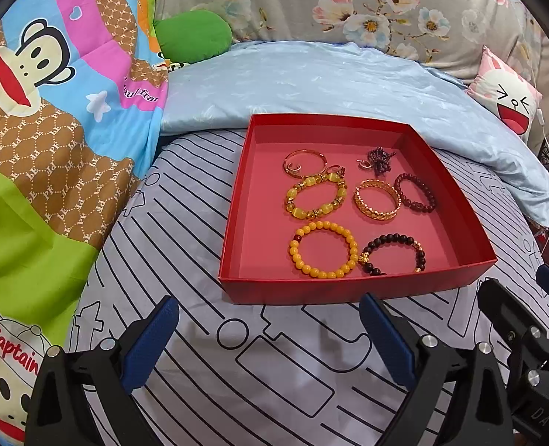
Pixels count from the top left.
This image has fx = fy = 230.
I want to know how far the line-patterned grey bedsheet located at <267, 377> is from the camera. Approximately 139 millimeters
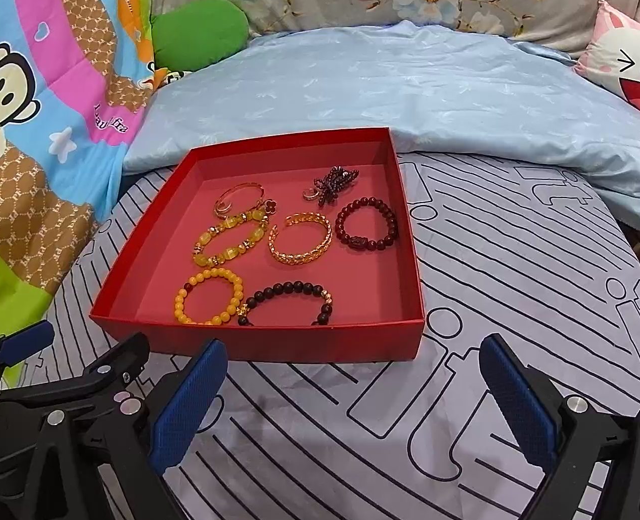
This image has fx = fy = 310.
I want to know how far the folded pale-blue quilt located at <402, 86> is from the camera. Approximately 433 millimeters
